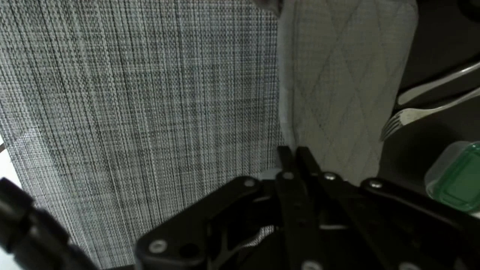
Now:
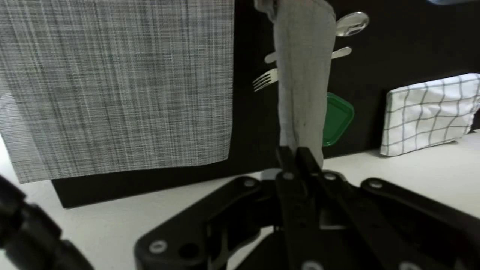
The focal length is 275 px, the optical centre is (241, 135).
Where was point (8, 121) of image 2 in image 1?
[47, 200]
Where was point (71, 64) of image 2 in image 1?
[140, 118]
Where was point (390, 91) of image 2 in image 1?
out of view
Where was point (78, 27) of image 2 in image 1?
[154, 65]
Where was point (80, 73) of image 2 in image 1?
[151, 130]
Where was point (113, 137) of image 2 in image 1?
hidden
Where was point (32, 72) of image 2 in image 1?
[85, 131]
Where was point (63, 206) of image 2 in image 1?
out of view
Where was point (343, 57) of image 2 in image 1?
out of view
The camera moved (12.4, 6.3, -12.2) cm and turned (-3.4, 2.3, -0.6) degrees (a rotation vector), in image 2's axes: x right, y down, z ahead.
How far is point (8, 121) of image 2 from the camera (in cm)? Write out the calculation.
In image 1: (47, 200)
Lens distortion: small
Corrected for the turn = (47, 200) rotated by (3.4, -2.3, 0.6) degrees = (32, 183)
Disparity in y = 183 - 121 = 62 px
Pixels from centre = 183 - 135 = 48 px
Depth = (focal length · move down - pixels from centre · move ahead) / disparity = (275 · 6.3 - 48 · (-12.2)) / 62 = (1732.5 - (-585.6)) / 62 = 2318.1 / 62 = 37.4 cm
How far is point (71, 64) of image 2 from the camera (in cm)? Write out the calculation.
In image 1: (140, 118)
Lens distortion: small
Corrected for the turn = (140, 118) rotated by (3.4, -2.3, 0.6) degrees = (127, 100)
Disparity in x = 127 - 71 = 56 px
Pixels from centre = 127 - 241 = -114 px
Depth = (focal length · move right - pixels from centre · move ahead) / disparity = (275 · 12.4 - (-114) · (-12.2)) / 56 = (3410 - 1390.8) / 56 = 2019.2 / 56 = 36.1 cm
